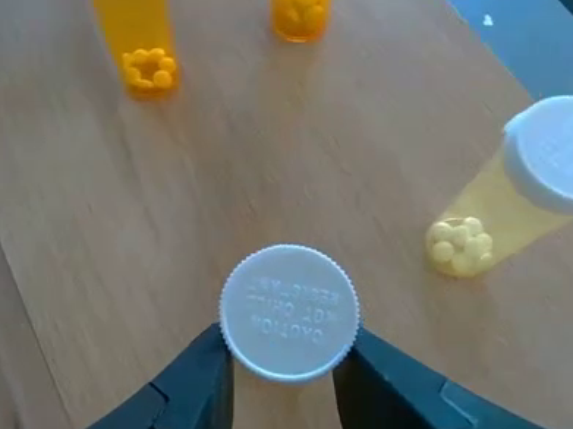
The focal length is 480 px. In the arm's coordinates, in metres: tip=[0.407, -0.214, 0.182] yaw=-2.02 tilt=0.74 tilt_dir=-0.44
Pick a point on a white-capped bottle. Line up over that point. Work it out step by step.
White-capped bottle: at (289, 312)
Where the gripper would land: (289, 340)
Error right in the image ~ -0.001 m
Error up in the image ~ 0.000 m
Image right, in the arm's axes = (cos(yaw), sin(yaw)) = (cos(-2.02), sin(-2.02)) = (-0.434, -0.901)
Image up, in the arm's axes = (-sin(yaw), cos(yaw)) = (0.901, -0.434)
Move = error right * image right + error up * image up = -0.001 * (-0.434, -0.901) + 0.000 * (0.901, -0.434) = (0.000, 0.001) m
Goal = tip + move = (0.407, -0.214) + (0.000, 0.001) = (0.407, -0.213) m
Length of the move = sqrt(0.000**2 + 0.001**2) = 0.001 m
Already lined up (within 0.02 m)? 0.001 < 0.02, so yes
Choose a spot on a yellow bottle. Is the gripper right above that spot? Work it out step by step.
Yellow bottle: at (535, 182)
Where the gripper would land: (289, 340)
Error right in the image ~ 0.051 m
Error up in the image ~ 0.028 m
Image right, in the arm's axes = (cos(yaw), sin(yaw)) = (cos(-2.02), sin(-2.02)) = (-0.434, -0.901)
Image up, in the arm's axes = (-sin(yaw), cos(yaw)) = (0.901, -0.434)
Move = error right * image right + error up * image up = 0.051 * (-0.434, -0.901) + 0.028 * (0.901, -0.434) = (0.003, -0.058) m
Goal = tip + move = (0.407, -0.214) + (0.003, -0.058) = (0.410, -0.272) m
Length of the move = sqrt(0.003**2 + (-0.058)**2) = 0.058 m
Lined up (within 0.02 m)? 0.058 >= 0.02, so no
